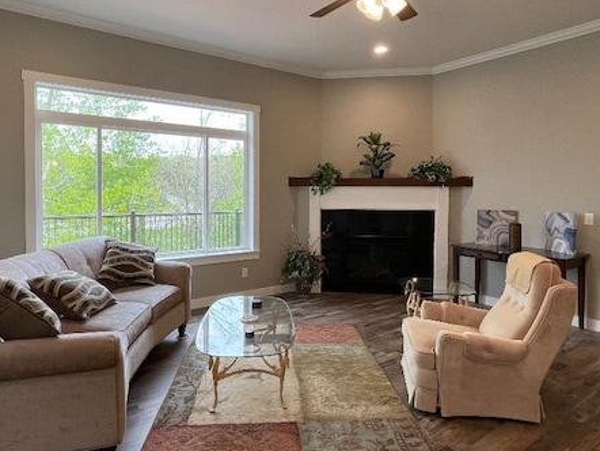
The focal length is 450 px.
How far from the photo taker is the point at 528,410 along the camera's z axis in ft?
8.66

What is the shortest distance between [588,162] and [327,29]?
2.93 m

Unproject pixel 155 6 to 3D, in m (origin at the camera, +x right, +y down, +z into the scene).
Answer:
(-1.30, -1.95, 4.10)

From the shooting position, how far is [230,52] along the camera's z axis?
17.7 ft

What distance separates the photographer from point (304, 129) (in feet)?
20.5

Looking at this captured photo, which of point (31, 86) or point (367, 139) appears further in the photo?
point (367, 139)

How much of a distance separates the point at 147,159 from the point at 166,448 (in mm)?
3452

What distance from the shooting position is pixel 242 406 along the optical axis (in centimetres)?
276

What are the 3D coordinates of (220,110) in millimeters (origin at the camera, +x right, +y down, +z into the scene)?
(-973, -1390, 5540)

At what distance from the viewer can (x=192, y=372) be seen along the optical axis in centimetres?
332

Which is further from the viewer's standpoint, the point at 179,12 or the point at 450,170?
the point at 450,170

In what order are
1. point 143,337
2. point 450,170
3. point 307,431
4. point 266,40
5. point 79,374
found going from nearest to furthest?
point 79,374
point 307,431
point 143,337
point 266,40
point 450,170

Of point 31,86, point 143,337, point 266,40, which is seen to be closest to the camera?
point 143,337

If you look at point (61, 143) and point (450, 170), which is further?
point (450, 170)

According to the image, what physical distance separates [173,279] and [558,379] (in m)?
3.25

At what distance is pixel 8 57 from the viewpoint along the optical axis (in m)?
4.05

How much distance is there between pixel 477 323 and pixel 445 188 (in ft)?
9.40

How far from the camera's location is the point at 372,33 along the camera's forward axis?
477cm

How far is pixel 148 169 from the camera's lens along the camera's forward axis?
500 centimetres

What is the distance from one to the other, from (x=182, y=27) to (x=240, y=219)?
230 centimetres

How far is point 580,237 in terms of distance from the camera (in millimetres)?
4685

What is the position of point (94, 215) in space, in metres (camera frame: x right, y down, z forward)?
(-2.13, -0.10, 4.62)

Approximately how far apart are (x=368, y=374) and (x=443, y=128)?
3906mm
